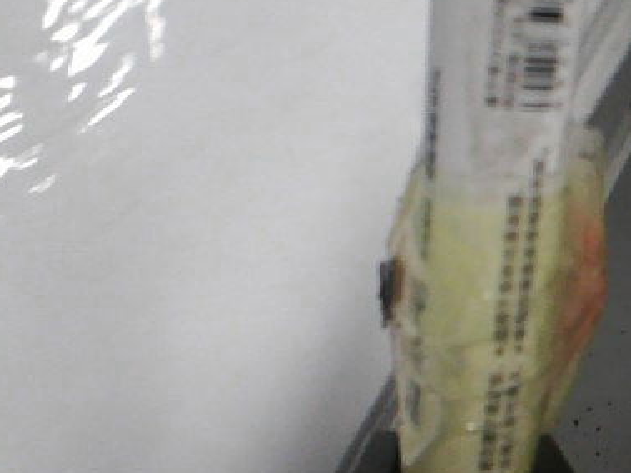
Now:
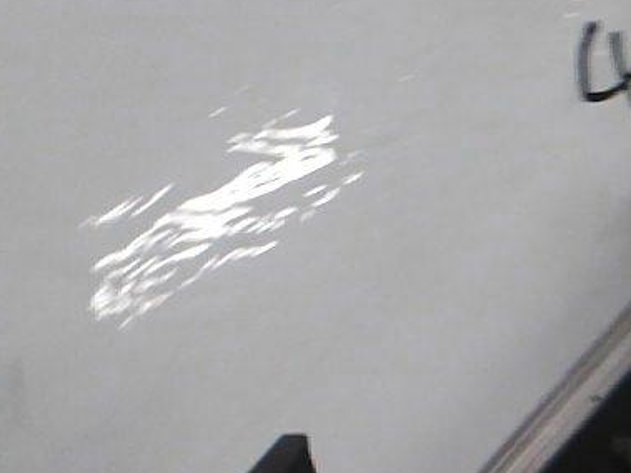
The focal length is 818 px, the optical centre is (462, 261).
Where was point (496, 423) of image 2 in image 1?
[350, 393]
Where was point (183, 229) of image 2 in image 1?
out of view
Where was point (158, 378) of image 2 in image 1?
out of view
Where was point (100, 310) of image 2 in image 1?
out of view
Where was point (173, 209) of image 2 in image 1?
out of view
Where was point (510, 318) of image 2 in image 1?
[334, 270]
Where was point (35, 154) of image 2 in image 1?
out of view
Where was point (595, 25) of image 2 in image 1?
out of view
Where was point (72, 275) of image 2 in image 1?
out of view
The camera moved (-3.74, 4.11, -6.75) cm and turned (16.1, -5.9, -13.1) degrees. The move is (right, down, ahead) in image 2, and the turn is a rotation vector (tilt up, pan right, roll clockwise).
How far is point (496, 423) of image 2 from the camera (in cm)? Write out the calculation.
Match in image 1: (350, 393)
Lens distortion: small
Corrected for the turn = (350, 393) rotated by (-16.1, 5.9, 13.1) degrees = (372, 620)
Parallax in y = 620 - 423 = 197 px
Pixels from centre = 620 - 261 = 359 px
Depth = (focal length * move down - pixels from centre * move ahead) / parallax = (818 * 4.11 - 359 * (-6.75)) / 197 = (3361.98 - (-2423.25)) / 197 = 5785.23 / 197 = 29.4 cm
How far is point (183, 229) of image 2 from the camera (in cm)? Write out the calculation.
Match in image 1: out of view, so can't triangulate
Estimated depth ≈ 24.2 cm
